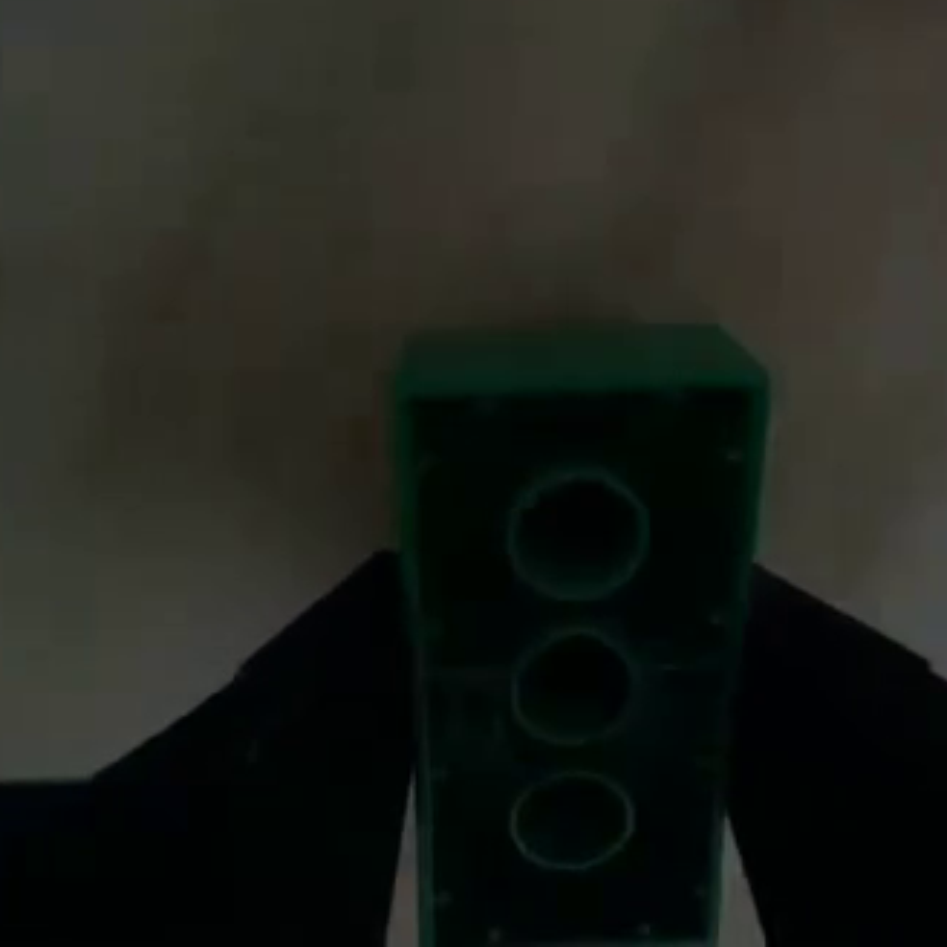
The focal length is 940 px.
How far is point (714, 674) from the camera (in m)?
0.088
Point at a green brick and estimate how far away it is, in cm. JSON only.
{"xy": [581, 630], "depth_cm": 8.7}
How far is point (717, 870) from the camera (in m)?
0.096
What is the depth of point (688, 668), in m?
0.088
